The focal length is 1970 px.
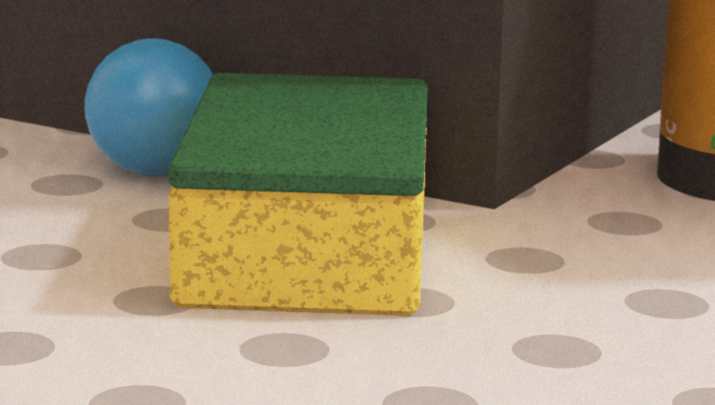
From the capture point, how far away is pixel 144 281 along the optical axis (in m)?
0.531

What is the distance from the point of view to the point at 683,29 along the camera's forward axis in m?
0.606

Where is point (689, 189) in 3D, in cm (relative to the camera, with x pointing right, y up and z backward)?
(10.3, 0.4, -61.5)

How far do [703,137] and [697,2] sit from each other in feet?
0.138

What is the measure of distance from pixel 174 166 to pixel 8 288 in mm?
61

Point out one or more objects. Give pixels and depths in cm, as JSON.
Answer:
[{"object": "sponge", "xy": [300, 196], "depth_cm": 50.1}]

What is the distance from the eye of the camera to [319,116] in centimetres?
54.9

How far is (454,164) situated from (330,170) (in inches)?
4.25

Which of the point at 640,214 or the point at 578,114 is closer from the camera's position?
the point at 640,214

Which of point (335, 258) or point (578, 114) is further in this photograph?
point (578, 114)

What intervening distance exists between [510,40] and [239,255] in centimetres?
12.8

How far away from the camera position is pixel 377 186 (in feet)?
1.635

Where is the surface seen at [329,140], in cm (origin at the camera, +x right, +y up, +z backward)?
(-0.8, 1.7, -52.5)

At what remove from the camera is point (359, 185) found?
498mm

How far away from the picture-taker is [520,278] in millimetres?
539

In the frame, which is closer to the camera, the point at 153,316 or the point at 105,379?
the point at 105,379

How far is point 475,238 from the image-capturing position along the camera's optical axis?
0.571m

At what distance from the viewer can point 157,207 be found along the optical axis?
0.593 m
